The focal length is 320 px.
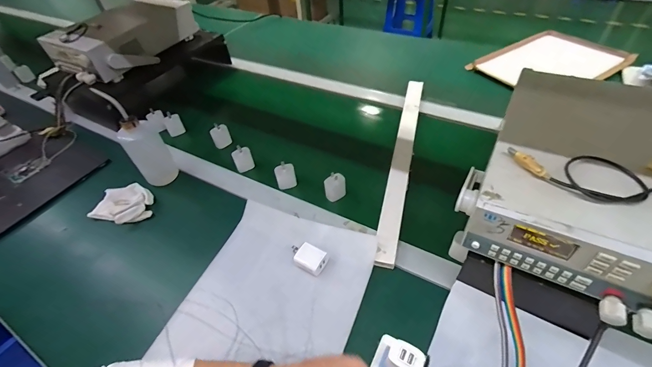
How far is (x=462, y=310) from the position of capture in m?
0.469

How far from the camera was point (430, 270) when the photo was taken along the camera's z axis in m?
0.539

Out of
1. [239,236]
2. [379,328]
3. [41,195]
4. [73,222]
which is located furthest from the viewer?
[41,195]

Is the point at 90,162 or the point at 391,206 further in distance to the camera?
the point at 90,162

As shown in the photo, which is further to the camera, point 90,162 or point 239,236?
point 90,162

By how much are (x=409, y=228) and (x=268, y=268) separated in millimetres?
334

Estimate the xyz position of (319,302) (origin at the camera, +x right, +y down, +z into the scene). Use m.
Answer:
(-0.010, 0.191, 0.510)

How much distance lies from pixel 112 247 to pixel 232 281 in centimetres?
29.4

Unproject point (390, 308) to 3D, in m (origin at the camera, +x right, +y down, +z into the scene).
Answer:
(0.101, 0.194, 0.493)

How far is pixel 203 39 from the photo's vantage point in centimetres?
99.8

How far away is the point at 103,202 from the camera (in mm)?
672

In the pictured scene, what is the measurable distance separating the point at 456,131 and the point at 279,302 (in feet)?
1.927

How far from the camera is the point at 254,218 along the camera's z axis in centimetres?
59.8

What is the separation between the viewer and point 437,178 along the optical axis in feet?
2.697

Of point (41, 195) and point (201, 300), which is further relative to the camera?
point (41, 195)

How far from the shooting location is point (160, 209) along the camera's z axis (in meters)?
0.683

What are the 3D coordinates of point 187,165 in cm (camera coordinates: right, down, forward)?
(-31.9, -4.3, 73.2)

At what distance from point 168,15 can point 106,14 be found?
7.11 inches

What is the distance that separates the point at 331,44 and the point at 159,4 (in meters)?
0.667

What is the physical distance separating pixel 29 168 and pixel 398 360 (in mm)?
931

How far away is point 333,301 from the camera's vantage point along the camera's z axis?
0.508 m

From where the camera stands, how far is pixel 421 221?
71.5 centimetres

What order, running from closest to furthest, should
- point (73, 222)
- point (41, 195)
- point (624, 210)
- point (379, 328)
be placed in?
point (624, 210) → point (379, 328) → point (73, 222) → point (41, 195)
